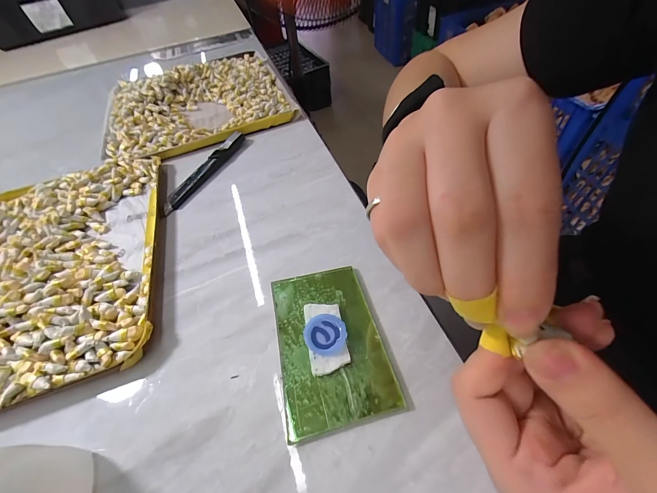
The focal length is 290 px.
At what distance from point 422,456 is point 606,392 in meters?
0.100

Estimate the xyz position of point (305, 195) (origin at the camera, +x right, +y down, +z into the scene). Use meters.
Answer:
(-0.023, -0.050, 0.289)

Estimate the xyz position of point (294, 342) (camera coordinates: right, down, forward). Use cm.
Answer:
(-2.3, 6.4, 19.7)

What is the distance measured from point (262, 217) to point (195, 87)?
0.924 ft

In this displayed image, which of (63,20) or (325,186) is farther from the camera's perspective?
(63,20)

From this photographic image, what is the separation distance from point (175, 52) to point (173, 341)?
1.862 ft

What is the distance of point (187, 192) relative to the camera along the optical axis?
0.986 feet

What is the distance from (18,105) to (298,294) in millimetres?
650

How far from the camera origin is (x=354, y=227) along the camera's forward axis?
25.7 cm

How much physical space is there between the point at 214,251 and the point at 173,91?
294 millimetres

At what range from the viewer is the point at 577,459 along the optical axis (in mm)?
111

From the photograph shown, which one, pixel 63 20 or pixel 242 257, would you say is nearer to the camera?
pixel 242 257

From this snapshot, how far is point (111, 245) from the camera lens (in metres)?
0.267

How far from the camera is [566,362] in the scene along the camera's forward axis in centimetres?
9.5

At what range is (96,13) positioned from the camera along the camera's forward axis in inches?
26.19

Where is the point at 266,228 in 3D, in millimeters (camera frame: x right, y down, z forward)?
(-56, -17, 266)

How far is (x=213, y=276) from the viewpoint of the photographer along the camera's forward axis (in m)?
0.240

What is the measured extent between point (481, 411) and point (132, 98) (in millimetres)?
489

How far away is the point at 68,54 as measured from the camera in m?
0.673

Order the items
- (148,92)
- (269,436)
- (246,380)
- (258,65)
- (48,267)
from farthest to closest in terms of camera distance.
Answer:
(258,65), (148,92), (48,267), (246,380), (269,436)

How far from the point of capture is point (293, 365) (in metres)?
0.188

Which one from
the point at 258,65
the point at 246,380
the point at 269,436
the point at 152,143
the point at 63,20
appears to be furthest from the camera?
the point at 63,20

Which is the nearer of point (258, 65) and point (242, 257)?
point (242, 257)
